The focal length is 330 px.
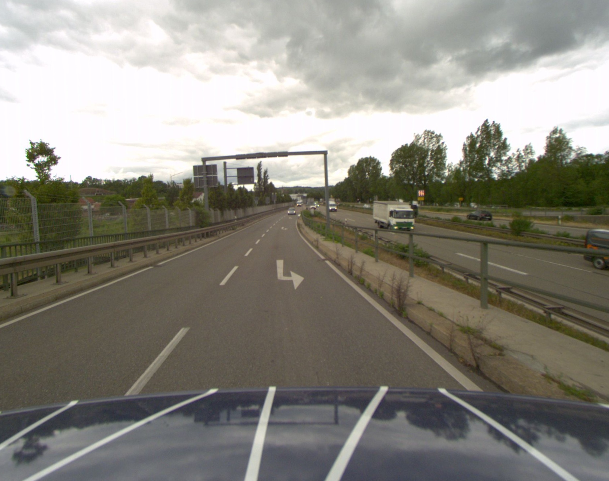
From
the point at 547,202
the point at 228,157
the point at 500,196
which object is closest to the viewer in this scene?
the point at 228,157

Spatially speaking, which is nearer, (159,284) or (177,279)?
(159,284)

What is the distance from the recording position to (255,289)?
786 centimetres

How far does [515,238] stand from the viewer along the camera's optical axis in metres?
28.7

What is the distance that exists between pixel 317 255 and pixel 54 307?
954 cm

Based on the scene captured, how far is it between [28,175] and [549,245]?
98.5 ft

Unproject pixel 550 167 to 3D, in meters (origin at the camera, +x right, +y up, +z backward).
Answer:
(40.16, 12.24, -58.83)

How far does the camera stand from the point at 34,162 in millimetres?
9915

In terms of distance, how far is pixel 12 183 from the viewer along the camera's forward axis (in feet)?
31.3

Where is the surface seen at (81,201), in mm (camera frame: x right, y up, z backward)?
(-7409, 1277, -10114)

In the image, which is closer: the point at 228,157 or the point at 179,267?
the point at 179,267

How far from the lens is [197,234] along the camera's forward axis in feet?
66.3

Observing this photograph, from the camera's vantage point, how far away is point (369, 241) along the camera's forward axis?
27592mm

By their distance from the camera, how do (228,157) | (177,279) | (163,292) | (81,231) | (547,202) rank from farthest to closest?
(547,202), (228,157), (81,231), (177,279), (163,292)

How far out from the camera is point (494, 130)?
75.9 m

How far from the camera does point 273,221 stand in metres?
50.6

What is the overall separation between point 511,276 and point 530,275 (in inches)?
43.4

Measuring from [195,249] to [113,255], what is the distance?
309 inches

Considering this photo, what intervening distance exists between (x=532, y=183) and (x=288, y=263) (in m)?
73.9

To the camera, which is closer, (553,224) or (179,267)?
(179,267)

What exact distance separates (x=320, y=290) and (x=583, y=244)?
1790 cm

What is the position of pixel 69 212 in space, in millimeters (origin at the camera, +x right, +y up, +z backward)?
(-7977, 923, -10317)

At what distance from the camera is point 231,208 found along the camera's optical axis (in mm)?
41223
